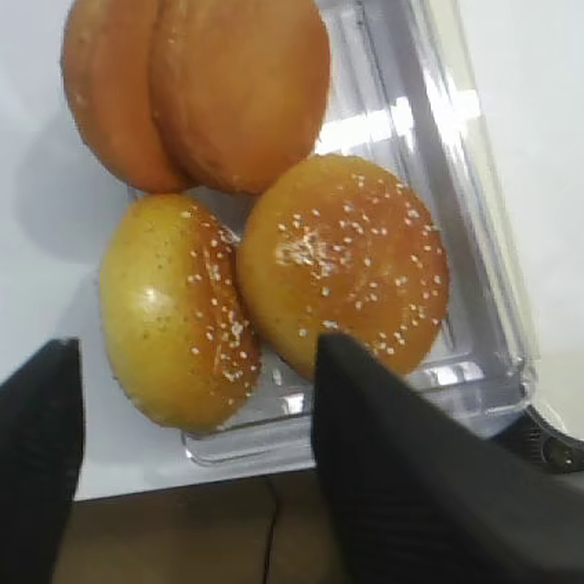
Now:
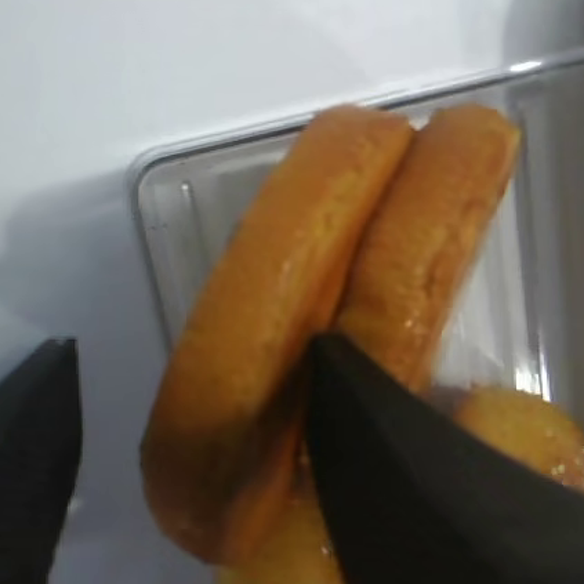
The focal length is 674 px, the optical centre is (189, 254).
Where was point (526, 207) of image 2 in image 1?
[380, 65]
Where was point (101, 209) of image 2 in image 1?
hidden
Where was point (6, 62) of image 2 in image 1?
[66, 3]
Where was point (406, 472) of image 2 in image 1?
on the gripper
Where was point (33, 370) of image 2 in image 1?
on the gripper
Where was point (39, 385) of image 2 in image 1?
on the gripper
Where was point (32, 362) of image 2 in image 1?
on the gripper
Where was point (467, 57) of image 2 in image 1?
out of view
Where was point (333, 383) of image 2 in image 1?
on the gripper
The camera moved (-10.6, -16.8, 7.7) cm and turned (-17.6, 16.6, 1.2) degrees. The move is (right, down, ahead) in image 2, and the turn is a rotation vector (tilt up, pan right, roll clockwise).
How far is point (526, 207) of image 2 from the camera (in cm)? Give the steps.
Match in image 1: (380, 65)
Lens distortion: small
With the camera's turn undone = (380, 65) rotated by (17.6, -16.6, -1.2) degrees = (184, -178)
Disparity in y = -178 − 207 = -385 px
Pixels from centre = -178 − 254 = -432 px
Depth = (focal length × move down − pixels from centre × move ahead) / disparity = (674 × (-16.8) − (-432) × 7.7) / (-385) = (-11323.2 − (-3326.4)) / (-385) = -7996.8 / (-385) = 20.8 cm
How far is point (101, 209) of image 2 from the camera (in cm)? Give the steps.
Match in image 1: hidden, so can't triangulate
Depth ≈ 19.3 cm
